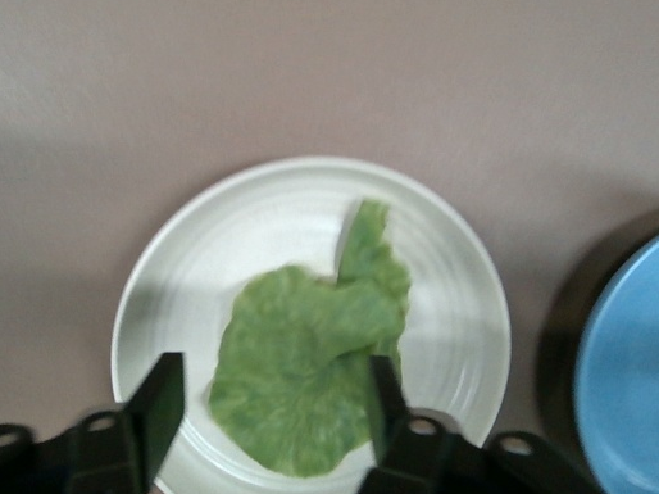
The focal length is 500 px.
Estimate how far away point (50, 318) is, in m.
0.253
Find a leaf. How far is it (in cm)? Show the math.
Location: (303, 367)
Edge pixels: (233, 313), (399, 355)
Span in pixels = sqrt((399 - 233)**2 + (355 - 313)**2) = 171 px
Actual span ~ 8.9 cm
Distance = focal length * actual span / span in pixels = 500 * 8.9 / 171 = 26.0 cm
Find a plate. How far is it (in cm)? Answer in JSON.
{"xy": [187, 263], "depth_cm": 24.5}
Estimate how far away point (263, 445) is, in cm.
26.0
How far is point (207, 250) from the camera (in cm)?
24.7
